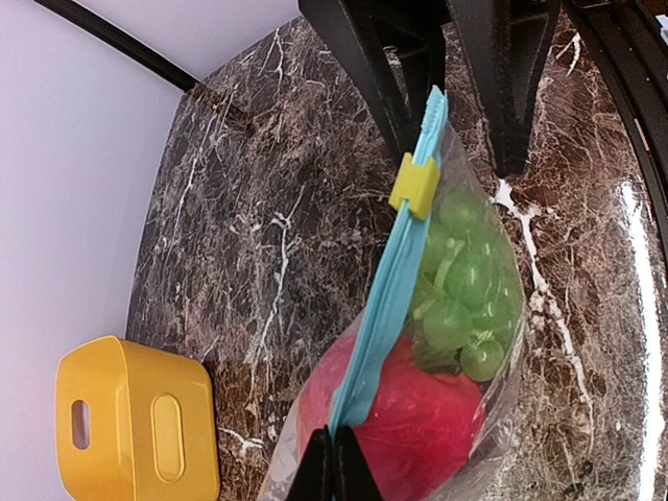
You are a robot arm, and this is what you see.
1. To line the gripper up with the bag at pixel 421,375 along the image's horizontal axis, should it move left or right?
right
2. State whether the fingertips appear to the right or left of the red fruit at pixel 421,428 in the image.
left
